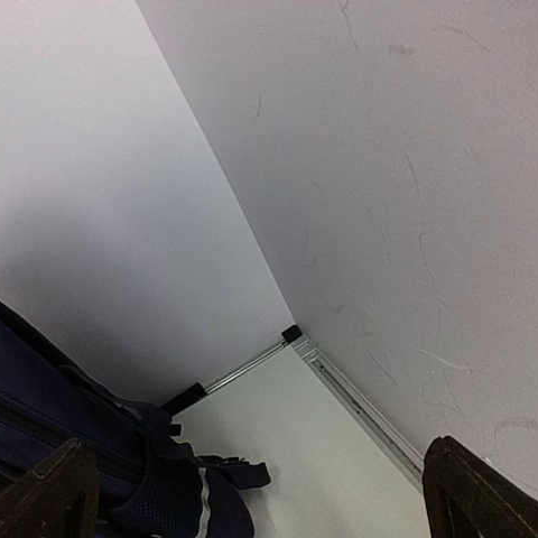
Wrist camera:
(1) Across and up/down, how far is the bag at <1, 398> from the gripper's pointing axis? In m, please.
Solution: 0.161 m to the left and 0.064 m down
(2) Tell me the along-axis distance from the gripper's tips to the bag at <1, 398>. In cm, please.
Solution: About 7.1 cm
